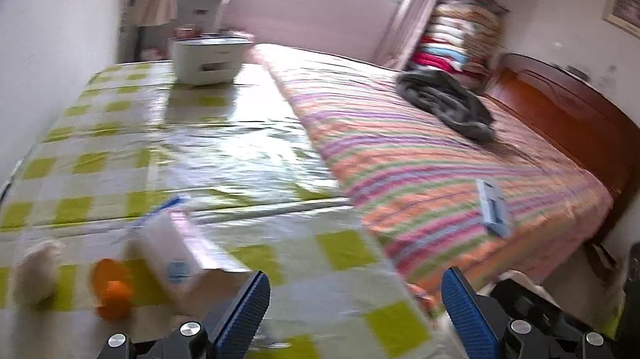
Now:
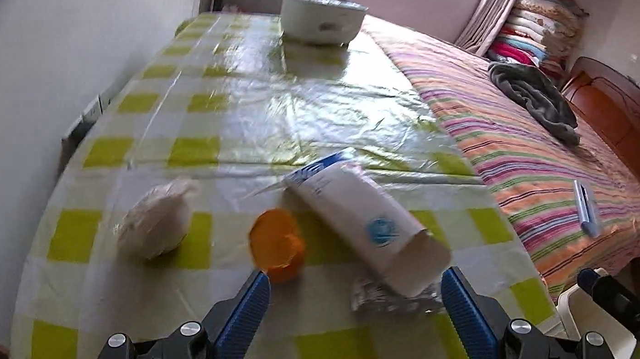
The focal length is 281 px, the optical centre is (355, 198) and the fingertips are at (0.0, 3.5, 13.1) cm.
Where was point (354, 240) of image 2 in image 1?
[163, 282]
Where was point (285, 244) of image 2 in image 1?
[107, 289]
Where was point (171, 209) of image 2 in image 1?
[36, 265]
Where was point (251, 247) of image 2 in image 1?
[95, 292]
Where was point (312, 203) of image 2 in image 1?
[141, 250]
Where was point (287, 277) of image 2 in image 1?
[117, 317]
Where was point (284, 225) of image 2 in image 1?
[113, 272]
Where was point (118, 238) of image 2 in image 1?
[12, 289]
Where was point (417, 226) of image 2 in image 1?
[214, 264]
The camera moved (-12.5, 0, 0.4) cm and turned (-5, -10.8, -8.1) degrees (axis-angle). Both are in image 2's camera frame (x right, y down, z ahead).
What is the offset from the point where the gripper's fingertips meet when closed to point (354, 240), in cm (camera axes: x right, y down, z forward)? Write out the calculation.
Same point in image 1: (163, 282)
Lens distortion: too large to triangulate
Depth ≈ 20.9 cm
Right of the camera = (x - centre x) * depth / focal length = (354 - 355) * 20.9 / 281 = -0.1 cm
Down from the camera = (y - centre y) * depth / focal length = (240 - 198) * 20.9 / 281 = 3.1 cm
From the fingertips = (right, down, depth) - fingertips = (-0.1, 3.1, 20.9) - (0.0, 3.5, 13.1) = (-0.1, -0.4, 7.8) cm
Between the fingers? no
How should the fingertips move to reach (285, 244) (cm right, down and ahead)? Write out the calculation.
Same point in image 1: (107, 289)
Lens distortion: too large to triangulate
Depth ≈ 18.3 cm
Right of the camera ≈ -4.7 cm
Down from the camera ≈ 3.1 cm
From the fingertips = (right, down, depth) - fingertips = (-4.7, 3.1, 18.3) - (0.0, 3.5, 13.1) = (-4.7, -0.4, 5.2) cm
Between the fingers? no
